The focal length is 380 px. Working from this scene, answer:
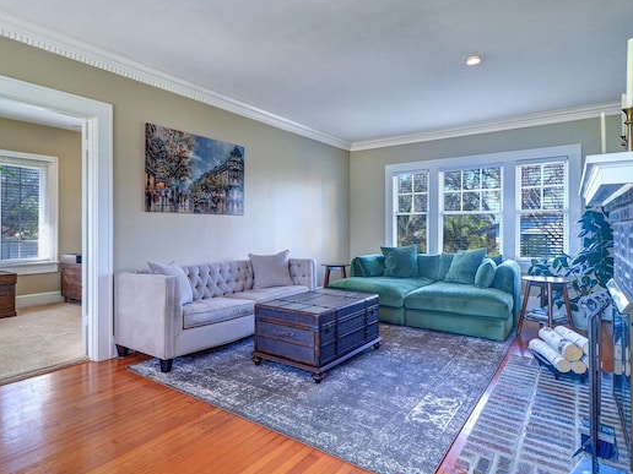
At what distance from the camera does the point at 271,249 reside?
5.26 m

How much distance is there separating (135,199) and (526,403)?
11.6ft

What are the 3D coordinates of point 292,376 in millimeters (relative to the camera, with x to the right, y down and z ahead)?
(-193, 1095, 2974)

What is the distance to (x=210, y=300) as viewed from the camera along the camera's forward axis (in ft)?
12.0

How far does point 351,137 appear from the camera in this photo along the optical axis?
648 cm

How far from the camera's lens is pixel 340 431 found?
7.18ft

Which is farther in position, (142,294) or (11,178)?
(11,178)

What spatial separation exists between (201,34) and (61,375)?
2928mm

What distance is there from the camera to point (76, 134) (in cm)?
594

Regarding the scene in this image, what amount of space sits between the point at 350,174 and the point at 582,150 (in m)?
3.37

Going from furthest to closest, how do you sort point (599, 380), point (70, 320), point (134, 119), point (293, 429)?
point (70, 320) > point (134, 119) > point (293, 429) > point (599, 380)

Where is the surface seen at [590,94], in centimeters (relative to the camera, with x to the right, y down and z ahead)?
(310, -162, 451)

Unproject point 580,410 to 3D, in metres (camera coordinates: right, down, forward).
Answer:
(1.54, 1.02, 2.33)

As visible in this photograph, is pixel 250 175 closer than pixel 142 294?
No

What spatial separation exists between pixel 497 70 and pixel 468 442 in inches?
130

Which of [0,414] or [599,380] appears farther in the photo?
[0,414]

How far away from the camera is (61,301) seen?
572 cm

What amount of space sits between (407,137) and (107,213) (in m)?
4.72

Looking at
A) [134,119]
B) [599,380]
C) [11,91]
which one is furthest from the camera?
[134,119]

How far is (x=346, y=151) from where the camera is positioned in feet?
22.6

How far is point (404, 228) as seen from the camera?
21.2 ft

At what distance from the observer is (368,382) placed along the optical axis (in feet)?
9.43

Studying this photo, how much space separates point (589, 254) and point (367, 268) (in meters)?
2.52
